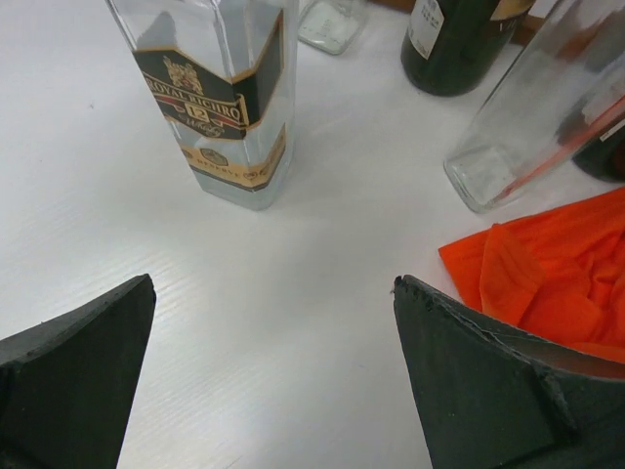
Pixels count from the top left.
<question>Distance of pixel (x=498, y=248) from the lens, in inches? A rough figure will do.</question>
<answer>10 inches</answer>
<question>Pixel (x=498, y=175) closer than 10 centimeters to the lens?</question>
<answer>No</answer>
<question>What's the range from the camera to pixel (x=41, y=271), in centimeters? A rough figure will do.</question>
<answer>30 centimeters</answer>
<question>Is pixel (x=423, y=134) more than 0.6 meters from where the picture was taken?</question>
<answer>No</answer>
